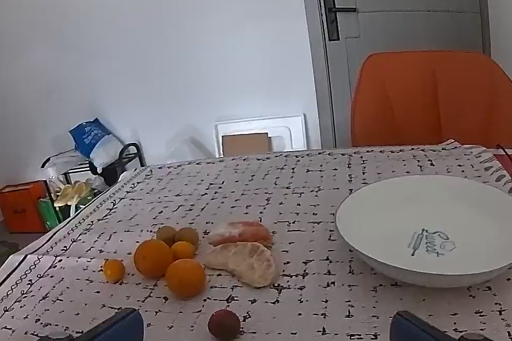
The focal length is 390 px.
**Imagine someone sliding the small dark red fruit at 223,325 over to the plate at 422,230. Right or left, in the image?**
right

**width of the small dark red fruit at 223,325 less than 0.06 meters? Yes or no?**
yes

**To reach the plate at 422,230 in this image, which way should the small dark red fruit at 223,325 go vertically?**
up

